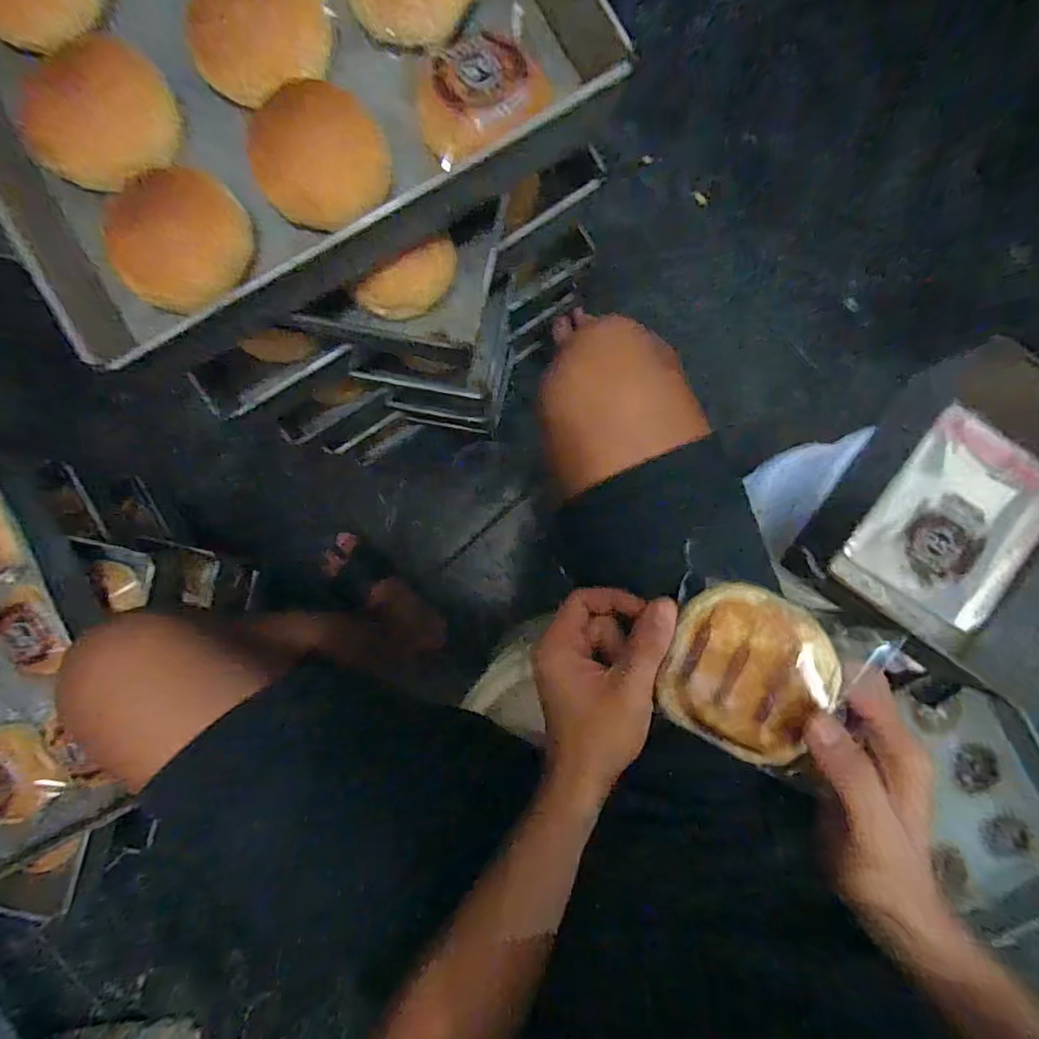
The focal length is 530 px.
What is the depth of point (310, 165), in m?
0.37
